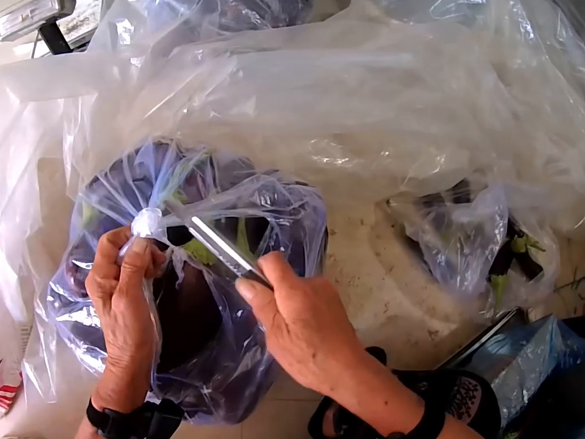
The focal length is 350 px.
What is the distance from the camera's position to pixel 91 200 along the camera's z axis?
1.415 ft

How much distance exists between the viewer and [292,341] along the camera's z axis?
23.5 cm

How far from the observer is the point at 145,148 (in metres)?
0.41

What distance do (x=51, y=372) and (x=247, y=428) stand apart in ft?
1.41

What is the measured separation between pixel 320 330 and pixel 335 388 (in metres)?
0.04

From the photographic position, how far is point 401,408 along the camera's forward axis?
8.64 inches

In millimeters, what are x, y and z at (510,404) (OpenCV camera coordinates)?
(337, 258, 393)

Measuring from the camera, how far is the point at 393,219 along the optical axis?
811 millimetres

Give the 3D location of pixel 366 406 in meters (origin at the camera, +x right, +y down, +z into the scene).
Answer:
(0.056, 0.131, 0.220)

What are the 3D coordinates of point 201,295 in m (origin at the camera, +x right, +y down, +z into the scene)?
(-0.089, 0.074, 0.328)

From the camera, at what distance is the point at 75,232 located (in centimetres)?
44.0

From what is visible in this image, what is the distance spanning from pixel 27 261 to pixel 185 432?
47.0 centimetres

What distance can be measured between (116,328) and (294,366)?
160 millimetres

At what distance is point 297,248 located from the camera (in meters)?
0.33

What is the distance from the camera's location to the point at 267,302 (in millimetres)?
264

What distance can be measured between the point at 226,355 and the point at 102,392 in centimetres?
14.1

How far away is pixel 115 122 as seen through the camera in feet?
1.73

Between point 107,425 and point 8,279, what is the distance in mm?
224
